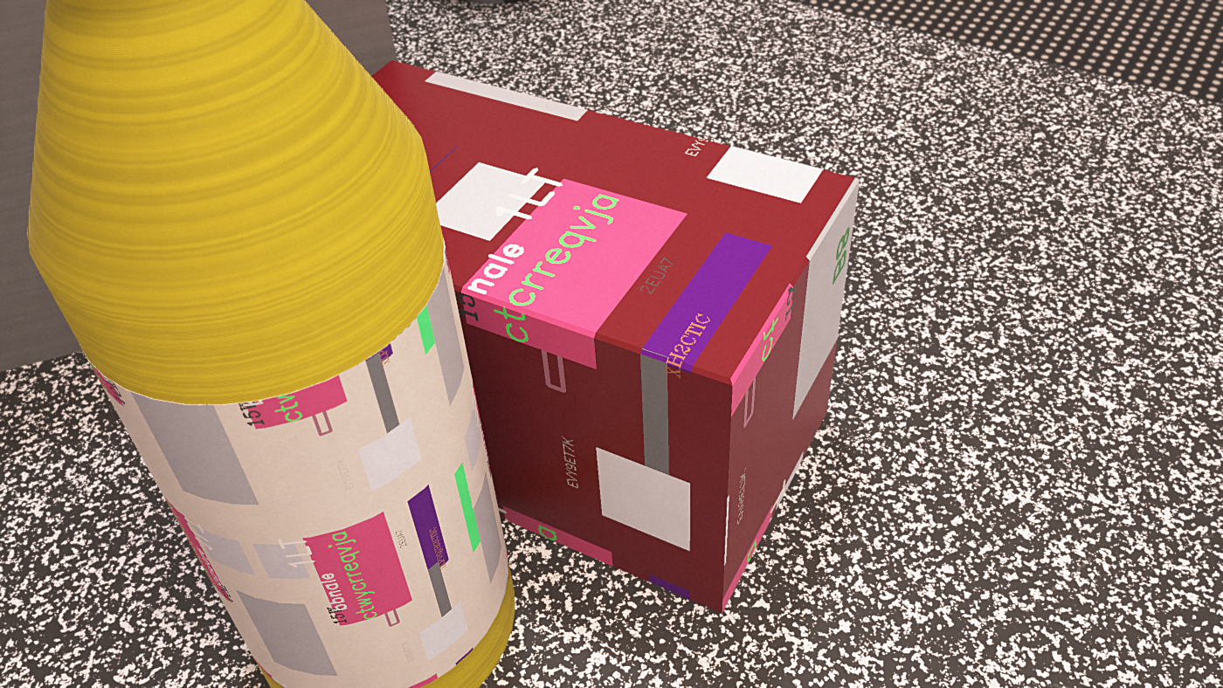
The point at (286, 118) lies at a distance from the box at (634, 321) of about 8.3cm.
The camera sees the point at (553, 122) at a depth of 25.5cm.
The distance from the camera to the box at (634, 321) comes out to 20.4cm.
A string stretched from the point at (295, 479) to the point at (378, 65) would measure 15.9cm.
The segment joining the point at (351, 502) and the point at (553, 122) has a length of 11.6cm.
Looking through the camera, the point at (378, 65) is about 29.3cm away.
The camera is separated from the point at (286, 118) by 14.1cm.
